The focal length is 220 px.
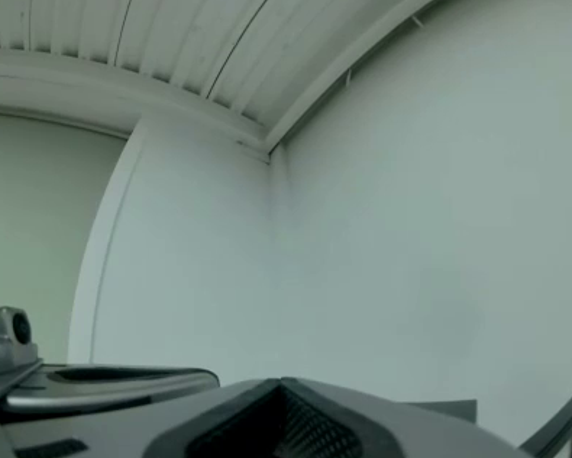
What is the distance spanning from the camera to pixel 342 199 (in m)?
1.133

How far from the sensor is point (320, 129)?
4.894 feet

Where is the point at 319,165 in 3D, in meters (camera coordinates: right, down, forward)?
(0.207, -0.397, 1.369)

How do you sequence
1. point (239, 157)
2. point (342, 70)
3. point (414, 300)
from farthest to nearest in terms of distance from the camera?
point (239, 157) > point (342, 70) > point (414, 300)

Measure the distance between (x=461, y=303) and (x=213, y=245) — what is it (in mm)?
1140

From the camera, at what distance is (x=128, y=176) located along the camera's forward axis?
1.033 meters

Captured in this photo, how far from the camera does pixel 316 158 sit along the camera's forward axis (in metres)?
1.416

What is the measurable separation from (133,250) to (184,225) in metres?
0.294

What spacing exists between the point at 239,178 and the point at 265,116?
0.654 m

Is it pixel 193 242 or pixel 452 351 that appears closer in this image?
pixel 452 351

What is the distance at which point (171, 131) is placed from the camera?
4.429ft

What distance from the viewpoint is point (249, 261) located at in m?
1.245

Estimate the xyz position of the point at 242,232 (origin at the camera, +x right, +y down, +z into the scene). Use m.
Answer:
(-0.263, 0.019, 1.314)

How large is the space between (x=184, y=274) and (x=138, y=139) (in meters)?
0.886

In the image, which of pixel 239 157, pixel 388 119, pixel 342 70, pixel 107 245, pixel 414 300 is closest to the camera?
pixel 414 300

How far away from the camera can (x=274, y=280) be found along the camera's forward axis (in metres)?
1.287

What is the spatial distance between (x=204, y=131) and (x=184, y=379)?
174.0 cm

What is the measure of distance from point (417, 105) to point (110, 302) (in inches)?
64.93

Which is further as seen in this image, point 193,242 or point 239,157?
point 239,157

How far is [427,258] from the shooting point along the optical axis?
714 mm

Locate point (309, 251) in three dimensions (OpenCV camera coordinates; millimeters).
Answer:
(127, 121, 1183)

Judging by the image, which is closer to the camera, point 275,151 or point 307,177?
point 307,177

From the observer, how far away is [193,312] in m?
0.926
